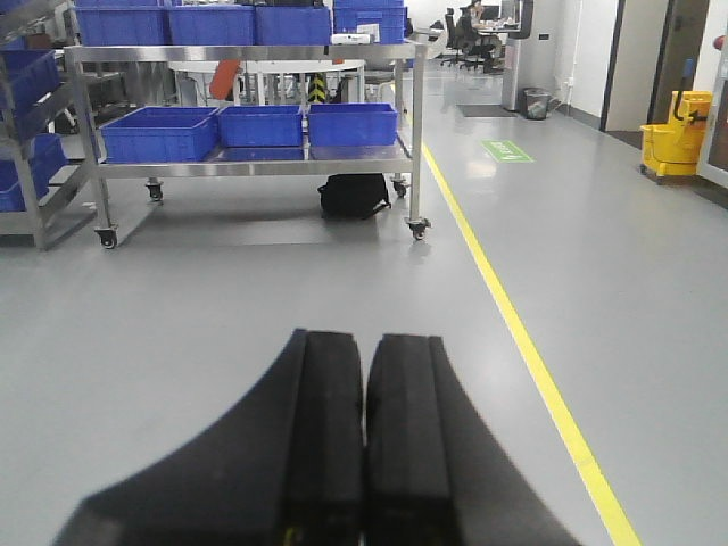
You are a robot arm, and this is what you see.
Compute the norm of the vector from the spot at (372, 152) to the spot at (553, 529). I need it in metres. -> ~2.62 m
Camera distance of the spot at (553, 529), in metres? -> ~0.08 m
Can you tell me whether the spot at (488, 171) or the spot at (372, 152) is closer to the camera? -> the spot at (372, 152)
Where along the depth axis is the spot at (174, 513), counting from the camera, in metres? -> ~0.06 m
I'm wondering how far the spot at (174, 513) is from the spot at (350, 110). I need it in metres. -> ~3.13 m
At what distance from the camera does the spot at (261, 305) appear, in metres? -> ~2.05 m
